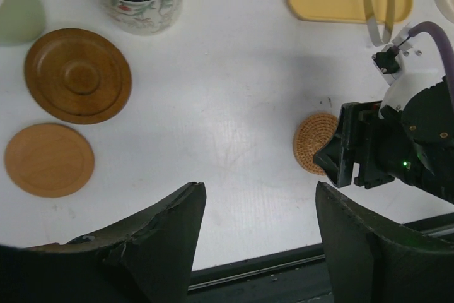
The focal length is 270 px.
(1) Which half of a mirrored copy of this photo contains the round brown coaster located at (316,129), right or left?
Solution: left
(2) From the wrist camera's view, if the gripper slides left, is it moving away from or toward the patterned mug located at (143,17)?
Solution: toward
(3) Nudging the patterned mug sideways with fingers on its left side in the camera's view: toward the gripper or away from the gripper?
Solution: toward the gripper
